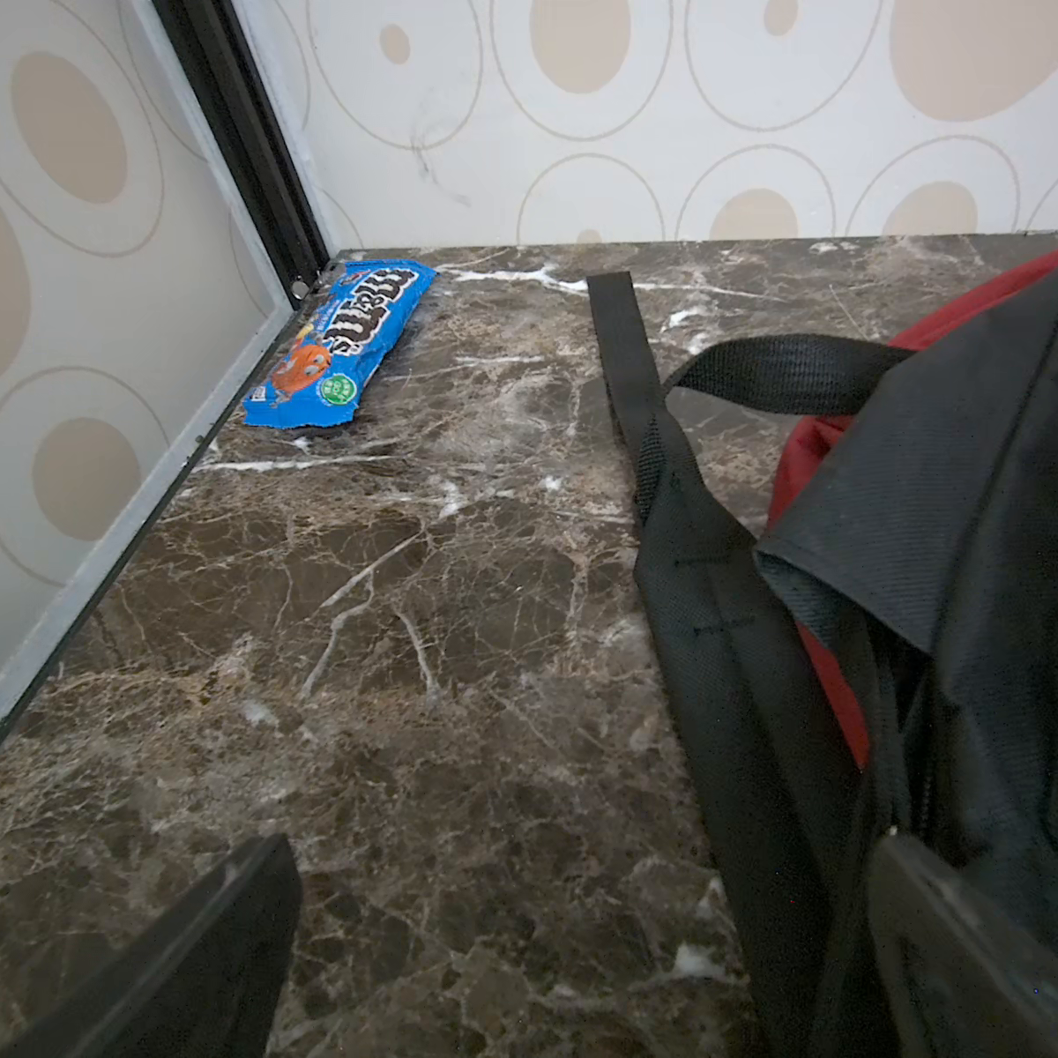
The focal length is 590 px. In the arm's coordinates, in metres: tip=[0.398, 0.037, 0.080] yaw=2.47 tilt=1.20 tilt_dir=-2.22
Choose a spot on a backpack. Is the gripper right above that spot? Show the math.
Backpack: at (981, 622)
Going straight down, the gripper lands at: (602, 946)
Offset right in the picture: about 0.089 m
Offset up in the picture: about 0.047 m
Picture right, in the arm's axes = (cos(yaw), sin(yaw)) = (cos(2.47), sin(2.47)) = (-0.783, 0.622)
Picture up, in the arm's axes = (-sin(yaw), cos(yaw)) = (-0.622, -0.783)
Move = offset right * picture right + offset up * picture up = 0.089 * (-0.783, 0.622) + 0.047 * (-0.622, -0.783) = (-0.099, 0.019) m
Target = tip + move = (0.398, 0.037) + (-0.099, 0.019) = (0.299, 0.056) m
Distance to move = sqrt((-0.099)^2 + 0.019^2) = 0.101 m
Lined up (within 0.02 m)? 0.101 >= 0.02, so no
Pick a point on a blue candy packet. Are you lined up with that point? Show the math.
Blue candy packet: at (311, 391)
Going straight down, the gripper lands at: (602, 946)
Offset right in the picture: about -0.131 m
Offset up in the picture: about 0.208 m
Picture right, in the arm's axes = (cos(yaw), sin(yaw)) = (cos(2.47), sin(2.47)) = (-0.783, 0.622)
Picture up, in the arm's axes = (-sin(yaw), cos(yaw)) = (-0.622, -0.783)
Move = offset right * picture right + offset up * picture up = -0.131 * (-0.783, 0.622) + 0.208 * (-0.622, -0.783) = (-0.027, -0.244) m
Target = tip + move = (0.398, 0.037) + (-0.027, -0.244) = (0.371, -0.207) m
Distance to move = sqrt((-0.027)^2 + (-0.244)^2) = 0.245 m
Lined up (within 0.02 m)? 0.245 >= 0.02, so no
